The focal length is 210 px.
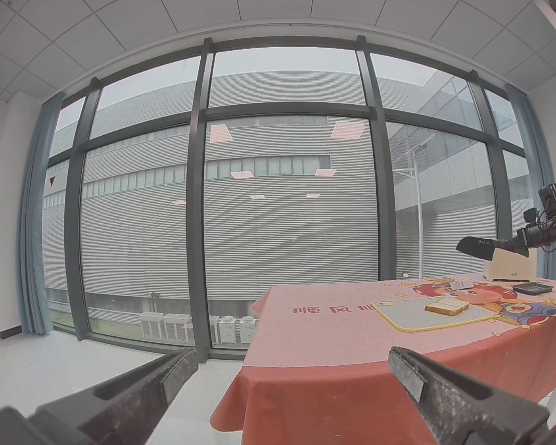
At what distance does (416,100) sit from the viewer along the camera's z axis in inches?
64.82

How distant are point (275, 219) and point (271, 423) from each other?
1.454 m

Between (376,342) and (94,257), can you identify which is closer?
(376,342)

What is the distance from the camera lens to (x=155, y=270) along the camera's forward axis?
1584 millimetres

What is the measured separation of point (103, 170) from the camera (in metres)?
1.700

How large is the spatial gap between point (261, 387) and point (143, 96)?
2469 mm

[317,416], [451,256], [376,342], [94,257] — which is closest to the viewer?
[317,416]

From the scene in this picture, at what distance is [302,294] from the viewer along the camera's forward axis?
656 millimetres

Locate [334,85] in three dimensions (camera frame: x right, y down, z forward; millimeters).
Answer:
(495, -1244, 1669)

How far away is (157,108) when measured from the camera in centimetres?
167.0

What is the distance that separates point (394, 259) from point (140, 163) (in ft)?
7.451

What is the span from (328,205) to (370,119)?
0.863 meters

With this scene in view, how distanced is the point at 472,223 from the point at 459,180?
0.426 m

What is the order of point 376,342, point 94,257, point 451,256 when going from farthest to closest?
point 94,257 → point 451,256 → point 376,342

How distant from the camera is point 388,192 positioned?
56.79 inches

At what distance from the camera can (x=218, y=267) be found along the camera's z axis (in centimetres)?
159.9

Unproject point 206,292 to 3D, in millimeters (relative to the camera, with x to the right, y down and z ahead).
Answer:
(-576, 551, 1555)

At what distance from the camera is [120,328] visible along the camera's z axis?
152.7 cm

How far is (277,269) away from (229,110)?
1.374m

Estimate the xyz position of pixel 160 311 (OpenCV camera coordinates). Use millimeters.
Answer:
(-1023, 740, 1539)

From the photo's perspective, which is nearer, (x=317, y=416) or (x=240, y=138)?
(x=317, y=416)

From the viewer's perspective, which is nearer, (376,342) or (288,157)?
(376,342)

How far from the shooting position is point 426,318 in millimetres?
357
